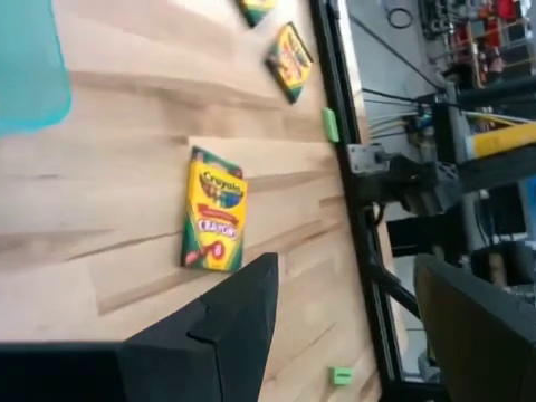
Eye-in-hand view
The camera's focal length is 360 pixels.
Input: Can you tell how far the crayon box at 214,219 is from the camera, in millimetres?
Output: 340 mm
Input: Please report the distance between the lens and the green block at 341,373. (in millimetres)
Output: 507 mm
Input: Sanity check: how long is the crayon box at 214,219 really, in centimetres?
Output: 11.4 cm
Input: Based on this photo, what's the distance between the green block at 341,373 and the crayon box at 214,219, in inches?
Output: 12.2 in
